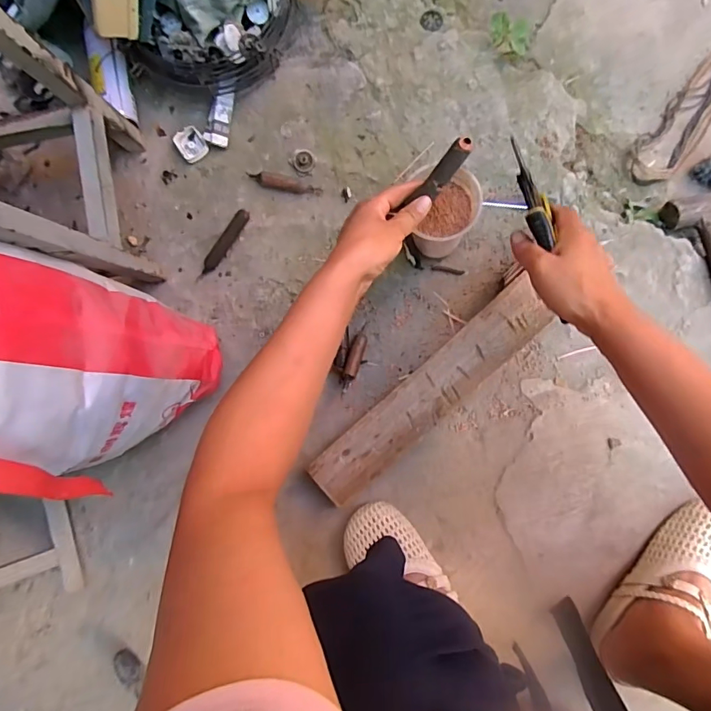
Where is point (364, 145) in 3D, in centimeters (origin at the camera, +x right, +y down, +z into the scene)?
(1.3, -29.8, 63.6)

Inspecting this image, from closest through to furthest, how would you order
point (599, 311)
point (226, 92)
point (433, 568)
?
point (599, 311)
point (433, 568)
point (226, 92)

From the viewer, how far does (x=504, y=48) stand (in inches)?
24.56

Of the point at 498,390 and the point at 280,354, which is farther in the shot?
the point at 498,390

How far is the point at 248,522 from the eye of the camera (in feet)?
0.946

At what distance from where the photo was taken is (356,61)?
638mm

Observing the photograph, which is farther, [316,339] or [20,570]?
[20,570]

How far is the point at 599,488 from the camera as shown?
0.587 metres

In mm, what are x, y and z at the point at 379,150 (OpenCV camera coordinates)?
(34, -290, 634)

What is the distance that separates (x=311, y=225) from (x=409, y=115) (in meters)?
0.207

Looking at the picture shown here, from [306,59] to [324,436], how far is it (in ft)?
1.764

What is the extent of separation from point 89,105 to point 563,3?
0.667m

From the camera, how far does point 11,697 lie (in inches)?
26.14

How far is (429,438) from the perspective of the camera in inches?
24.37

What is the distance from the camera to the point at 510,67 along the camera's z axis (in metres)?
0.631

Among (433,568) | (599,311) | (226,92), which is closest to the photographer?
(599,311)

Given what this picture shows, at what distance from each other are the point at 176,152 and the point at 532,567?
75.8 cm

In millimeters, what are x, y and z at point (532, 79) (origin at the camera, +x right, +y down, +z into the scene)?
(248, -387, 629)

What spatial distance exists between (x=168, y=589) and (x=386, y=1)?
2.510ft

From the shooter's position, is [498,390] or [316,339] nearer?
[316,339]

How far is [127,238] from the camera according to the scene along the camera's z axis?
0.657 meters

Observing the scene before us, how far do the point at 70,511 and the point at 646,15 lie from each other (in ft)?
3.573

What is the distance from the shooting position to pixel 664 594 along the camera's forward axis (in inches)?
20.43
